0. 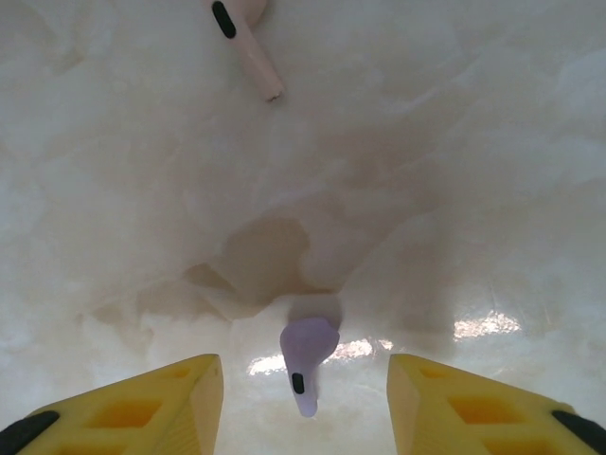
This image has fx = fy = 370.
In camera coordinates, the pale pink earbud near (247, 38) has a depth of 0.086 m.
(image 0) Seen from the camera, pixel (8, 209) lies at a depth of 0.116 m.
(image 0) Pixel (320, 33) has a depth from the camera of 0.091 m.
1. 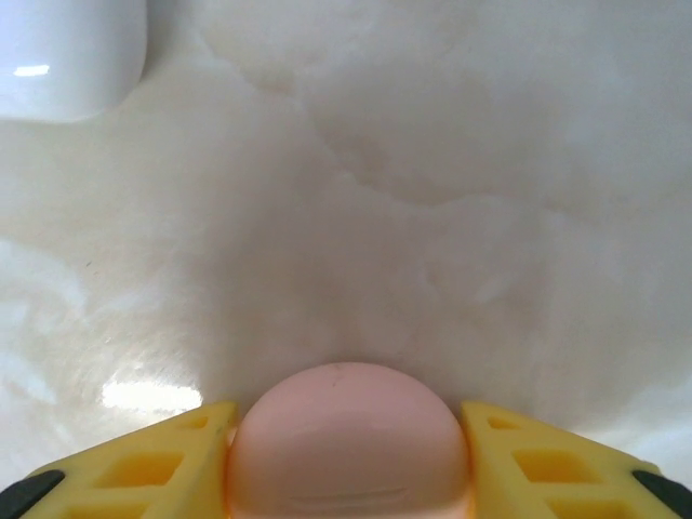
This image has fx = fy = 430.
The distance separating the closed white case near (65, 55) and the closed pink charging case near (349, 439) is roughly 0.075 m.
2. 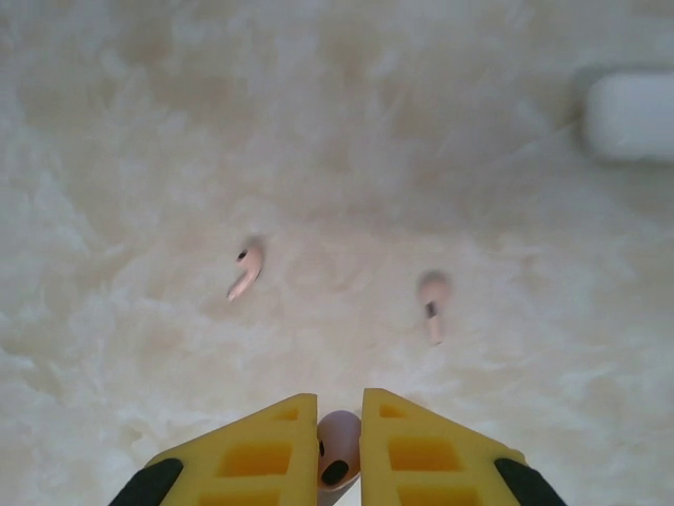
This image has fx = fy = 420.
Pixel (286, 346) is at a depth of 0.231 m.
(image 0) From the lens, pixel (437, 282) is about 0.101 m away.
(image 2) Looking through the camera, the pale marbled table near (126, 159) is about 0.257 m away.
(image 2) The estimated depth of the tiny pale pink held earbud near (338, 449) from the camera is 0.085 m.
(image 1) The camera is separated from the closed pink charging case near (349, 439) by 0.076 m.
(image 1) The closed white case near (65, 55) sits 0.059 m from the camera.
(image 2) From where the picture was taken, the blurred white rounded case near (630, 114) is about 0.207 m away.
